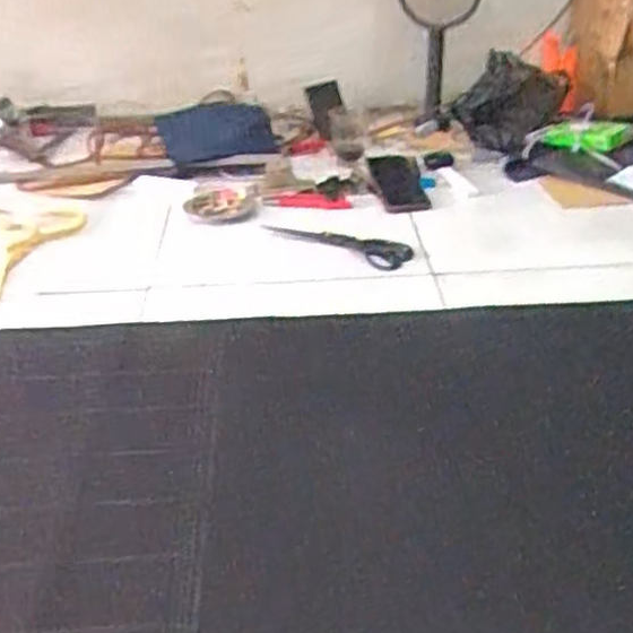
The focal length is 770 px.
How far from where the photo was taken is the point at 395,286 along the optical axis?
108.6 centimetres

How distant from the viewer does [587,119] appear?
146.5cm

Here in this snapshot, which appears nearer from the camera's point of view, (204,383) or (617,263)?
(204,383)

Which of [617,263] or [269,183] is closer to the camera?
[617,263]

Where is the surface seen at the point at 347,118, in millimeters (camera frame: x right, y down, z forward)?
(56, -353, 1390)

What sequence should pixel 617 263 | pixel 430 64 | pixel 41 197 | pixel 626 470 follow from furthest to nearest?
pixel 430 64 → pixel 41 197 → pixel 617 263 → pixel 626 470

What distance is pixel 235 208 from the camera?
1245mm

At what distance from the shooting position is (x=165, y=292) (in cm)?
107.5

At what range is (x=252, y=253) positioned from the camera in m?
1.127

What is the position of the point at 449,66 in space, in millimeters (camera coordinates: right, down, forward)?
(259, -487, 1522)

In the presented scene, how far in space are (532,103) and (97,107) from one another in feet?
2.850

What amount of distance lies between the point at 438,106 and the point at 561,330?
29.36 inches

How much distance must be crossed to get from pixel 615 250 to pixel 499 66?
458mm

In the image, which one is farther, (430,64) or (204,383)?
(430,64)

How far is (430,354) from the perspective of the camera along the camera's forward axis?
93.5 cm

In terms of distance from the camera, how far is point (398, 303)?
3.575 feet

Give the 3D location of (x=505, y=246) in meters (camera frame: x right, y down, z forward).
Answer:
(0.275, -0.101, 1.124)

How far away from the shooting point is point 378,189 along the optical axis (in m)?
1.350

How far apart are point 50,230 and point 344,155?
1.776 ft

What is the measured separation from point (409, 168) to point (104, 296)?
577 millimetres

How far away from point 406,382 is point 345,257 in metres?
0.273

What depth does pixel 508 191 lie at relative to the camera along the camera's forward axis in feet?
4.331

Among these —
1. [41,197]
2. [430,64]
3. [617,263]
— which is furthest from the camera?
[430,64]
